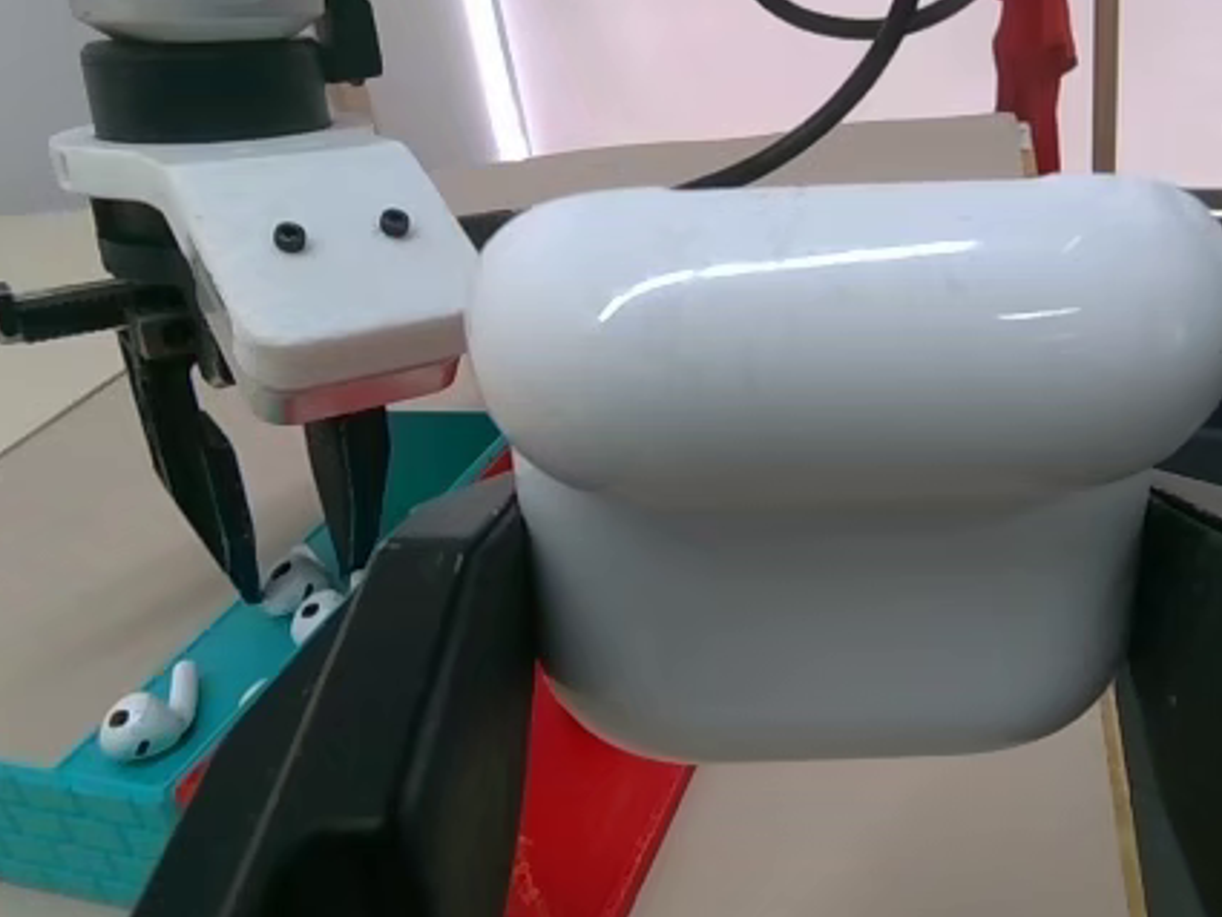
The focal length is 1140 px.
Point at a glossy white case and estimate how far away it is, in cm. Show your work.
Location: (861, 475)
Opposite edges: (517, 480), (1164, 462)
Span in the image = √((1164 − 517)² + (480 − 462)²) = 647 px
True span ≈ 4.7 cm
Depth = focal length × true span ÷ span in the image = 1140 × 4.7 ÷ 647 = 8.3 cm
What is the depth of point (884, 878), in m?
0.196
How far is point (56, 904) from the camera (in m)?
0.215
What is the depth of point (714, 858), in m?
0.205
